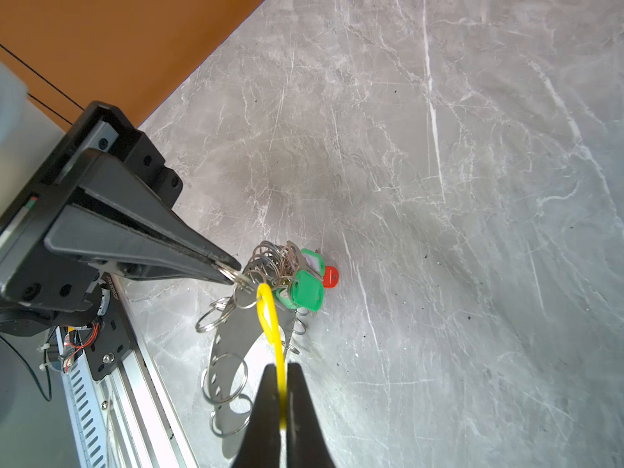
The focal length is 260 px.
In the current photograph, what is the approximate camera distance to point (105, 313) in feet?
1.149

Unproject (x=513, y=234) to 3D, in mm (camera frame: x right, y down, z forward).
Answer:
(196, 0, 284)

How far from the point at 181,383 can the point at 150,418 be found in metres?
0.054

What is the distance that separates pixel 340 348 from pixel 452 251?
0.492 ft

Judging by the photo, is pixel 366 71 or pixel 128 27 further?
pixel 128 27

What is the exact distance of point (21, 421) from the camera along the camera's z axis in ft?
1.093

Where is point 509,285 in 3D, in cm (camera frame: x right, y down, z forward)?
(18.3, 4.5, 27.1)

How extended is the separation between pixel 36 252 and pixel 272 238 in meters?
0.246

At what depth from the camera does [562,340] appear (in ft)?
0.824

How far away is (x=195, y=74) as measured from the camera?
0.482 m

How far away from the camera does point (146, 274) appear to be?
0.481 ft

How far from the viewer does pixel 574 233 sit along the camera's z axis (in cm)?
27.4

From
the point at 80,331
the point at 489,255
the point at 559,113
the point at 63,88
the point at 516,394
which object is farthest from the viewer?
the point at 63,88

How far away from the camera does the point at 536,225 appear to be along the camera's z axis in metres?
0.283

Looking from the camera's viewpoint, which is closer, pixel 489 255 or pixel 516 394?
pixel 516 394

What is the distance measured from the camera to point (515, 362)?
0.828 feet

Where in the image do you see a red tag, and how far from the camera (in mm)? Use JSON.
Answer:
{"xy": [332, 277], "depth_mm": 298}

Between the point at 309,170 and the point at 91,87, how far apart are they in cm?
44.2
